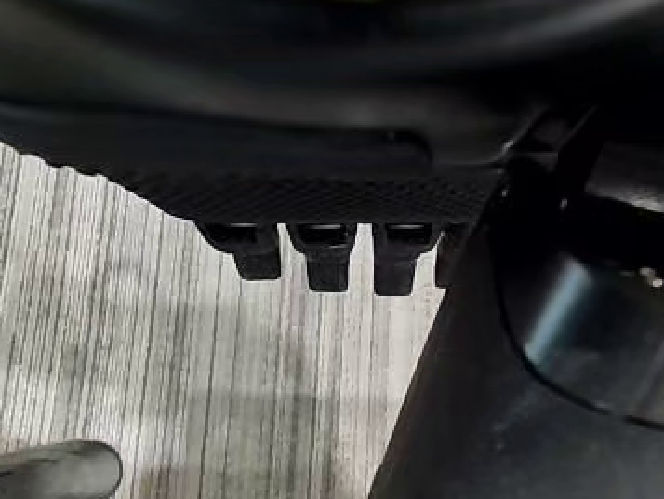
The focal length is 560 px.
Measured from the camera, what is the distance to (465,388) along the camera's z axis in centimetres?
6.7

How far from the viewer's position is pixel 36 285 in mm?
587

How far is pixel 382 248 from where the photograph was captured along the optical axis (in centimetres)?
13.4

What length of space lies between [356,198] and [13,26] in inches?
1.71

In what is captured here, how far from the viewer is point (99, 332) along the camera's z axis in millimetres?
590

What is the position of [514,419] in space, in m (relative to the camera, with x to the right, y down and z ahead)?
(0.022, 0.020, 0.063)

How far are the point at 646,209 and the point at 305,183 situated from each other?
4.4 centimetres

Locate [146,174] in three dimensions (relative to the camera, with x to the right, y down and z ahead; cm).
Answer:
(-2.4, -0.9, 7.9)

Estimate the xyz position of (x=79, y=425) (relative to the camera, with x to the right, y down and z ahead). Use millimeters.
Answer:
(-248, 174, 556)

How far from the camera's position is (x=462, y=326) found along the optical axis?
6.9cm

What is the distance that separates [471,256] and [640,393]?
2.6 cm

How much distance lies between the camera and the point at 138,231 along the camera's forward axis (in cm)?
63.8

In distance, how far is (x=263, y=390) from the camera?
24.37 inches

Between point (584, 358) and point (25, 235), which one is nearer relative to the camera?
point (584, 358)

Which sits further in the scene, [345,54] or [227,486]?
[227,486]

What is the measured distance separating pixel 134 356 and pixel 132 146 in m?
0.57

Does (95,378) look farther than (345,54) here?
Yes

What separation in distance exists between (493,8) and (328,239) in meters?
0.09

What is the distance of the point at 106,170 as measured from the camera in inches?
2.95

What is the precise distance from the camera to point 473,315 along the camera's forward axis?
6.7cm

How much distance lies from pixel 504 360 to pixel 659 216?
0.02m
